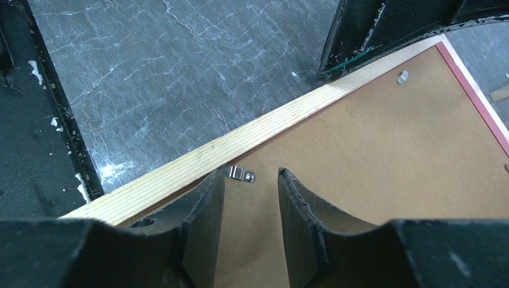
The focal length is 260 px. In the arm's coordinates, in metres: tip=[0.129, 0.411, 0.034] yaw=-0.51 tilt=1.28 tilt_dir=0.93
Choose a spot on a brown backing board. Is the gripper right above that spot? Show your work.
Brown backing board: at (397, 153)
Spot straight below the gripper: (242, 178)
Error right in the picture ≈ 0.142 m
Error up in the picture ≈ 0.036 m
Picture right, in the arm's axes = (cos(yaw), sin(yaw)) = (cos(-0.51), sin(-0.51)) = (0.873, -0.488)
Picture up, in the arm's axes = (-sin(yaw), cos(yaw)) = (0.488, 0.873)
Move = error right · picture right + error up · picture up = 0.142 · (0.873, -0.488) + 0.036 · (0.488, 0.873) = (0.142, -0.038) m
Target = tip + move = (0.129, 0.411) + (0.142, -0.038) = (0.271, 0.373) m
Distance to move = √(0.142² + (-0.038)²) = 0.147 m
Lined up (within 0.02 m)? 0.147 ≥ 0.02, so no
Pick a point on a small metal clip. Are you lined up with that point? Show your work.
Small metal clip: at (236, 172)
Spot straight below the gripper: (242, 178)
Error right in the picture ≈ -0.005 m
Error up in the picture ≈ 0.003 m
Picture right, in the arm's axes = (cos(yaw), sin(yaw)) = (cos(-0.51), sin(-0.51)) = (0.873, -0.488)
Picture up, in the arm's axes = (-sin(yaw), cos(yaw)) = (0.488, 0.873)
Move = error right · picture right + error up · picture up = -0.005 · (0.873, -0.488) + 0.003 · (0.488, 0.873) = (-0.003, 0.005) m
Target = tip + move = (0.129, 0.411) + (-0.003, 0.005) = (0.126, 0.416) m
Distance to move = √((-0.003)² + 0.005²) = 0.006 m
Lined up (within 0.02 m)? 0.006 < 0.02, so yes
